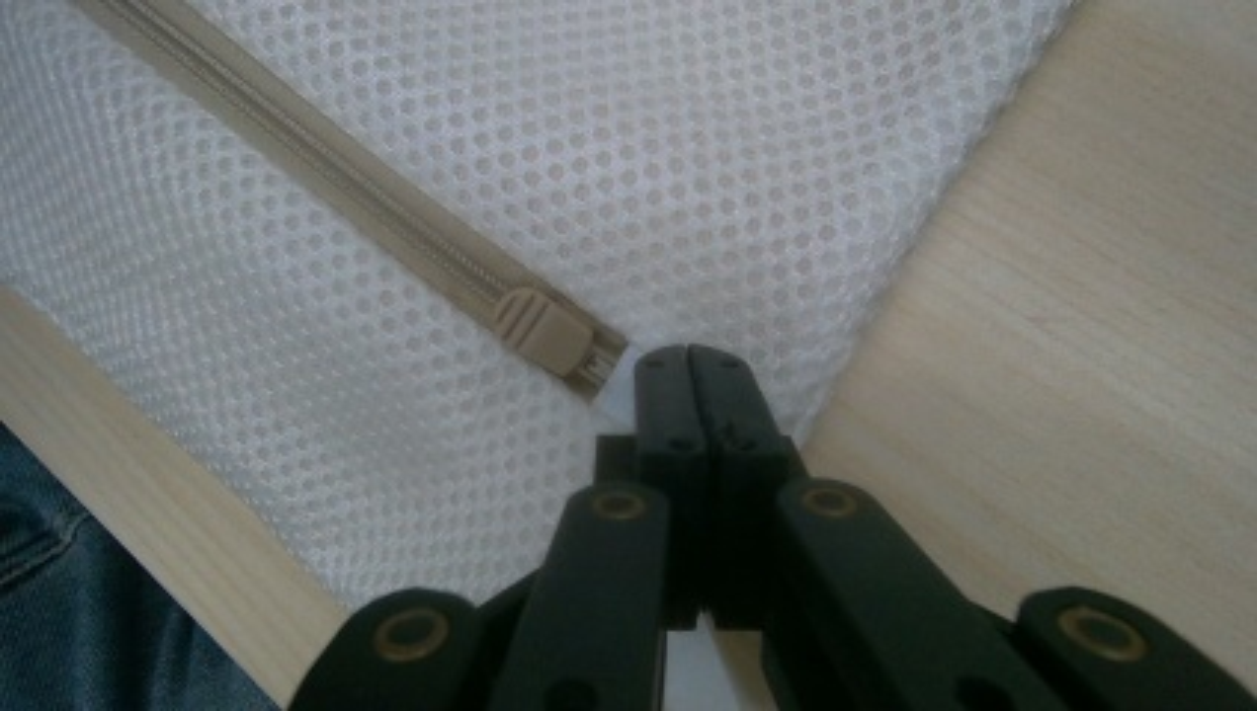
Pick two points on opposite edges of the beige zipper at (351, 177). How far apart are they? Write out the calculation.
True span ≈ 1.2 cm
Edge pixels: (332, 204), (370, 154)
Apparent span = sqrt((370 - 332)^2 + (204 - 154)^2) = 63 px
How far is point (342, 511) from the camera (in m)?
0.12
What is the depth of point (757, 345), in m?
0.10
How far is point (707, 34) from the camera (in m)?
0.12
